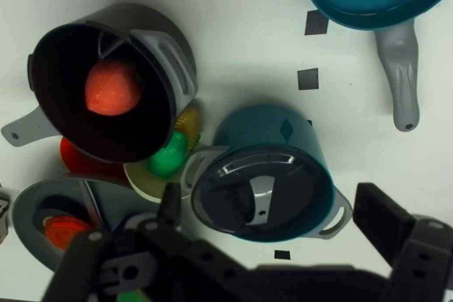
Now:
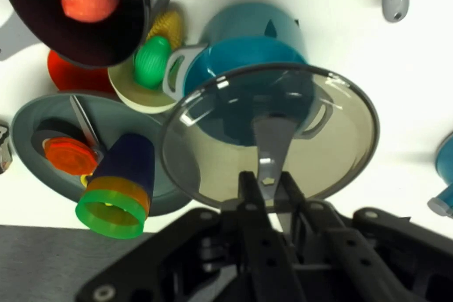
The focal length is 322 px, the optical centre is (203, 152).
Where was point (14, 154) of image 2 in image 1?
[11, 227]
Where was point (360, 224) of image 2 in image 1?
on the gripper
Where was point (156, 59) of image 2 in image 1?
[172, 152]
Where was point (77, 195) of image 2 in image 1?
hidden
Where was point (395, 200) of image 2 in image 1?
hidden
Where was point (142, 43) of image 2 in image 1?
[164, 146]
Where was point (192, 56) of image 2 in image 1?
[212, 157]
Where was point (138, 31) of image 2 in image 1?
[158, 129]
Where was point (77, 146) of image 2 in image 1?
[80, 226]
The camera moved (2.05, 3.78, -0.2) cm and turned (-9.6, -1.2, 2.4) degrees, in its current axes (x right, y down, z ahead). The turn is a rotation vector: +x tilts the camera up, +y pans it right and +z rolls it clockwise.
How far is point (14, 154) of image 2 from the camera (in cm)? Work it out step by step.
In image 1: (11, 227)
Lens distortion: small
Corrected for the turn = (11, 227) rotated by (9.6, 1.2, -2.4) degrees = (27, 179)
Shift in y = 179 − 154 = 25 px
Pixels from centre = 179 − 152 = 27 px
Depth = (focal length × move down − pixels from centre × move ahead) / shift = (322 × 3.78 − 27 × (-0.2)) / 25 = (1217.16 − (-5.4)) / 25 = 1222.56 / 25 = 48.9 cm
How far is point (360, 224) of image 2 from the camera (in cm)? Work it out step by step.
In image 1: it moves with the camera, so can't triangulate
Estimated depth ≈ 11.7 cm
